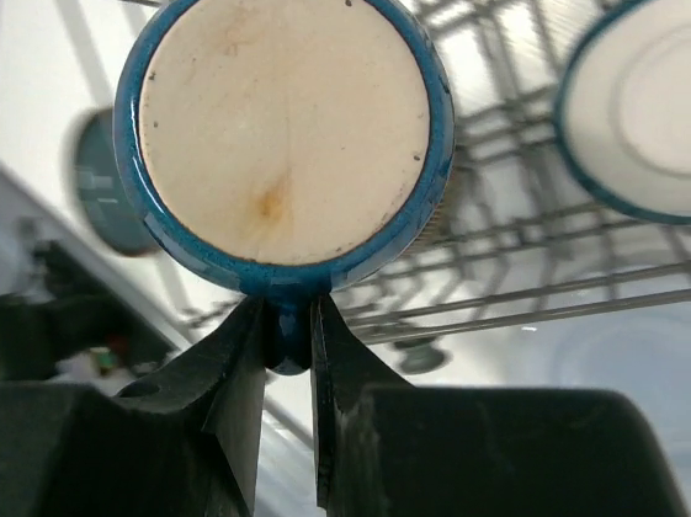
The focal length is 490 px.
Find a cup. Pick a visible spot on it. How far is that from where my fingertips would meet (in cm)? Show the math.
Where the fingertips would meet: pixel (289, 300), depth ~ 14.9 cm
Cup: pixel (285, 106), depth ~ 10.4 cm
Forward = object depth - fingertip depth = 10.4 - 14.9 = -4.5 cm
Right of the fingertips ~ 0.1 cm
Down from the fingertips ~ -4.7 cm
Straight-line distance = sqrt(forward**2 + right**2 + down**2) = sqrt((-4.5)**2 + 0.1**2 + (-4.7)**2) = 6.5 cm
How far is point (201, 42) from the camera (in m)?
0.103
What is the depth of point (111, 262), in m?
0.504
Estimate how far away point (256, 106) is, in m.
0.104
